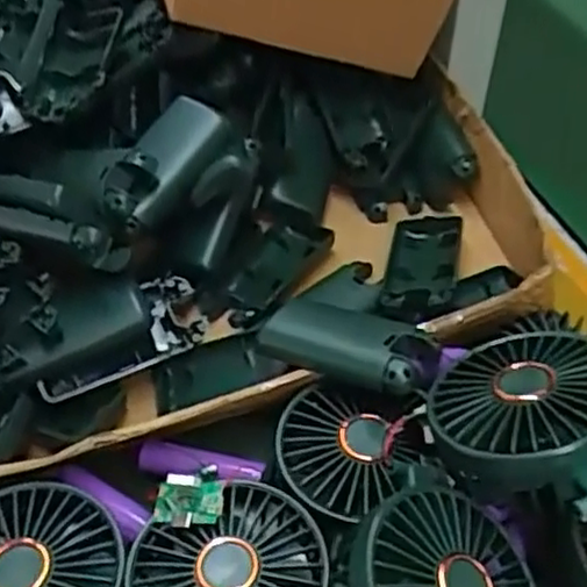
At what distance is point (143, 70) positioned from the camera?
0.507 m

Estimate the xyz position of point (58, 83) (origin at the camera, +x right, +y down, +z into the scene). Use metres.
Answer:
(-0.139, -0.125, 0.489)

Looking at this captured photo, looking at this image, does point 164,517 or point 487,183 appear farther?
point 487,183

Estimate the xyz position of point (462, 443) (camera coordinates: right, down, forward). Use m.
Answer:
(0.071, 0.063, 0.322)

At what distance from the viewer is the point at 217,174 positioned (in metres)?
0.461

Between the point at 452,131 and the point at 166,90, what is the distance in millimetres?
196

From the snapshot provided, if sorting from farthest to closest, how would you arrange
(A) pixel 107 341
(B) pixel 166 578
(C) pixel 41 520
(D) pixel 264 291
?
1. (D) pixel 264 291
2. (A) pixel 107 341
3. (C) pixel 41 520
4. (B) pixel 166 578

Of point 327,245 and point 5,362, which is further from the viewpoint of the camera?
point 327,245

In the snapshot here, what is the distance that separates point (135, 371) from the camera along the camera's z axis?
1.443 feet

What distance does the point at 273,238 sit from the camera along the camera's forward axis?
0.521 metres

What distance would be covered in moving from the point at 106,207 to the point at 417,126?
0.763ft

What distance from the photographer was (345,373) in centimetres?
38.8

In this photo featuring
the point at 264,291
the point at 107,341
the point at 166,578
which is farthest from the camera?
the point at 264,291

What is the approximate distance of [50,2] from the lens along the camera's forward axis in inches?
20.35

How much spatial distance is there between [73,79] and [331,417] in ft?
0.847

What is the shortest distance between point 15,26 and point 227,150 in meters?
0.191

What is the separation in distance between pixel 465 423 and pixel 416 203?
0.790 feet

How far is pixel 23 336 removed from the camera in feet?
1.349

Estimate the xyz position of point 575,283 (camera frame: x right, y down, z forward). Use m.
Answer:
(0.181, -0.007, 0.494)

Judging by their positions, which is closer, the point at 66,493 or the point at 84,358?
the point at 66,493

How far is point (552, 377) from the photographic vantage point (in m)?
0.330

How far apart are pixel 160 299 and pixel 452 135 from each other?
239mm

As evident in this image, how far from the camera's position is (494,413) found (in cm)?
32.6
